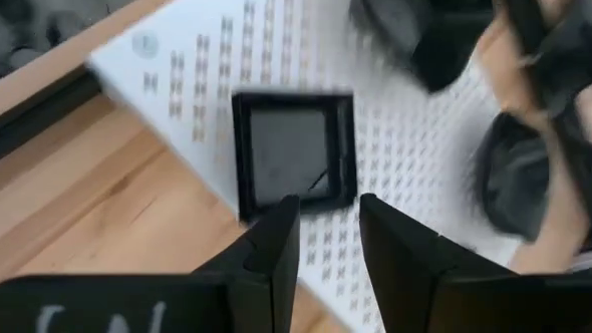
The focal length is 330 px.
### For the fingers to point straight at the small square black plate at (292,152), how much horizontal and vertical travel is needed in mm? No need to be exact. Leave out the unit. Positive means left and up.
+15, +2

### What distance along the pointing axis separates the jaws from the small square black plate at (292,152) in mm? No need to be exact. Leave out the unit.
54

